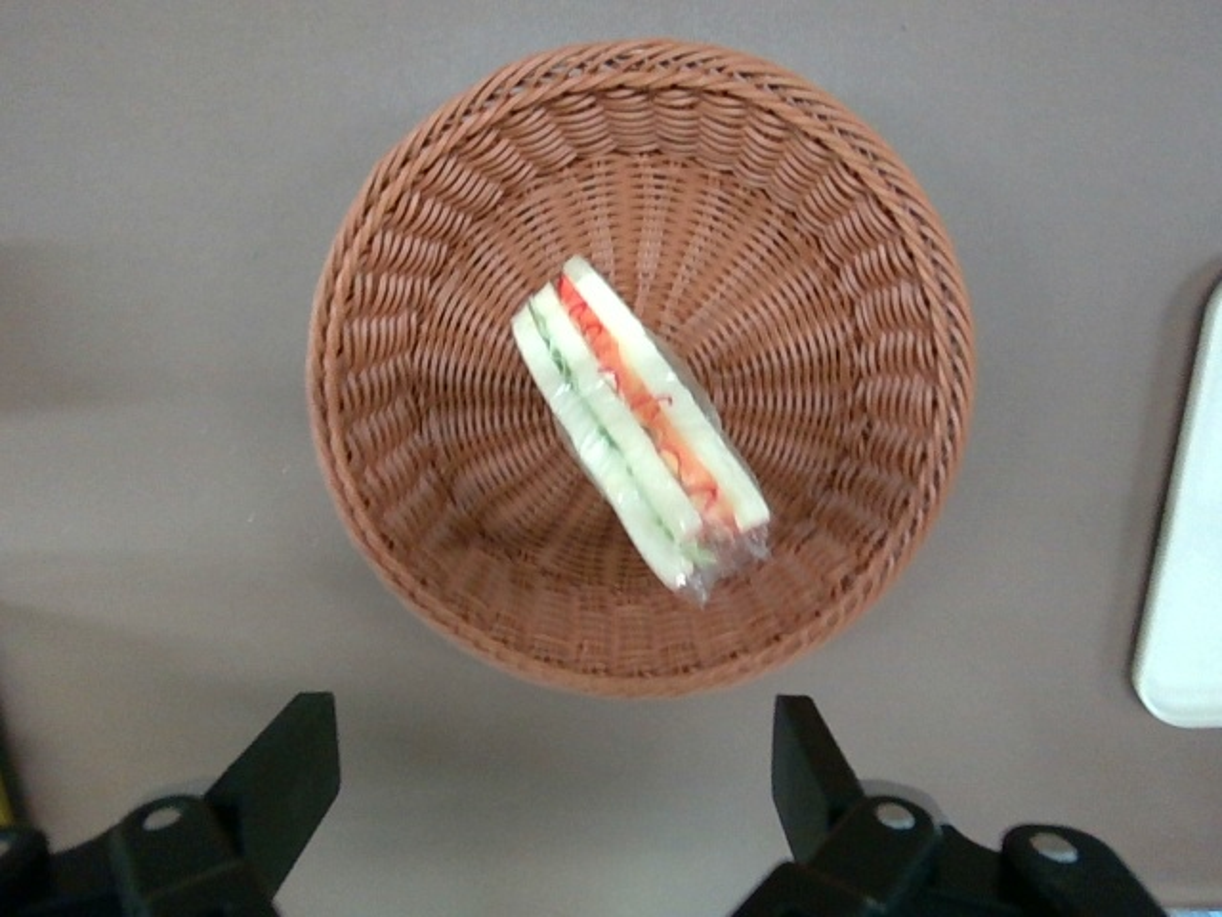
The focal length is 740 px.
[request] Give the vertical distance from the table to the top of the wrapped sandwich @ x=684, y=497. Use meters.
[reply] Approx. 0.128 m.
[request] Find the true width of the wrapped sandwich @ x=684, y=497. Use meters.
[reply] Approx. 0.053 m.
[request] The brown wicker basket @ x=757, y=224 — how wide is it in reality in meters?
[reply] Approx. 0.286 m.
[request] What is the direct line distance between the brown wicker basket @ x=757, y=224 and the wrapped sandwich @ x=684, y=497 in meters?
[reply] Approx. 0.147 m.
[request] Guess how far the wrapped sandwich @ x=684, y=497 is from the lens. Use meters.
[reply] Approx. 0.271 m.
